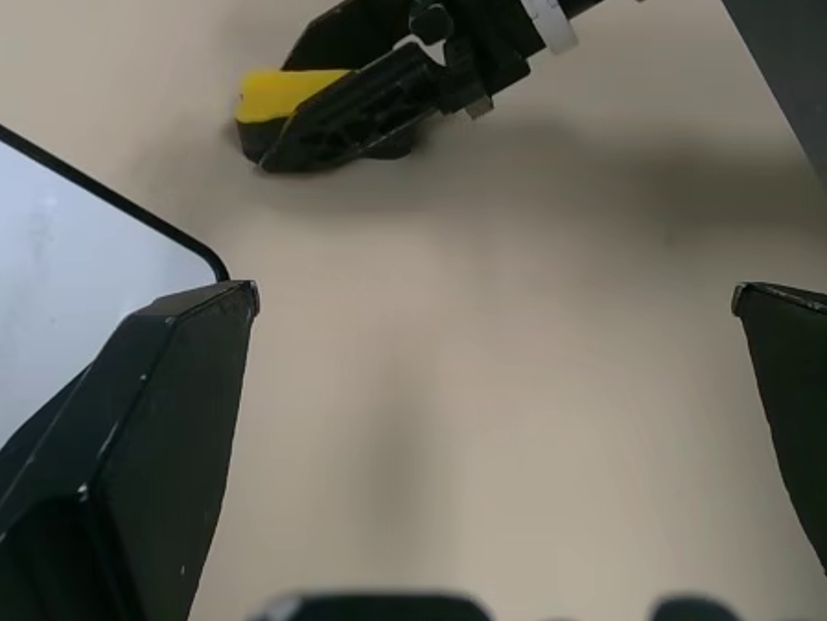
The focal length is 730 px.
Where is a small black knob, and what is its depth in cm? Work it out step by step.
Pixel: (430, 21)
Endpoints: (412, 4), (446, 37)
Size in the image = √((446 − 412)² + (37 − 4)²) = 47 px
True size ≈ 1.6 cm
Depth = focal length × true size ÷ size in the image = 730 × 1.6 ÷ 47 = 24.9 cm
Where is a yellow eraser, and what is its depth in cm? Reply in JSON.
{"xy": [269, 93], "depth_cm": 28.4}
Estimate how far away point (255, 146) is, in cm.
29.0
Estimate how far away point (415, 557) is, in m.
0.196
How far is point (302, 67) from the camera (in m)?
0.289
